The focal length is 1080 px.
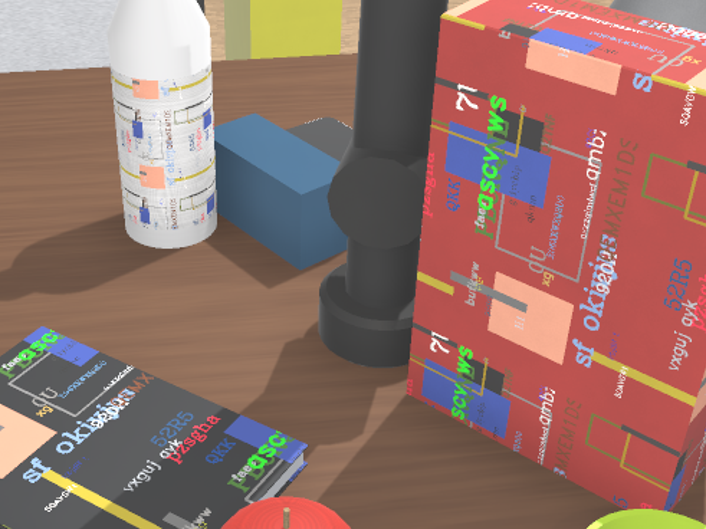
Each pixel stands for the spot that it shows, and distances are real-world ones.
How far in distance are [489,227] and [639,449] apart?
12.8 centimetres

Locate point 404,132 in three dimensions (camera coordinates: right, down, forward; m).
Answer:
(0.026, -0.068, 0.562)

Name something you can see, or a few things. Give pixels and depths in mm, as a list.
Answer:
- book (108,470): 535 mm
- box (600,232): 488 mm
- bottle (163,98): 669 mm

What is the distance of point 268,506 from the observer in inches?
17.91

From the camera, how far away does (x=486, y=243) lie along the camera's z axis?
532 mm

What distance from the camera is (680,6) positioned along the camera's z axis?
1.847ft

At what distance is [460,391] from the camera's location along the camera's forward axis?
23.13 inches

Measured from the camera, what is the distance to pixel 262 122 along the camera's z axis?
0.765 m

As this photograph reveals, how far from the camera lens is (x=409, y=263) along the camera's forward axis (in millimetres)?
613

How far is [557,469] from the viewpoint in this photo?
56.7 cm

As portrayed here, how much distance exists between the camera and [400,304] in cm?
62.6

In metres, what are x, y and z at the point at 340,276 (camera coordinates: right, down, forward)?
(-0.008, 0.007, 0.650)
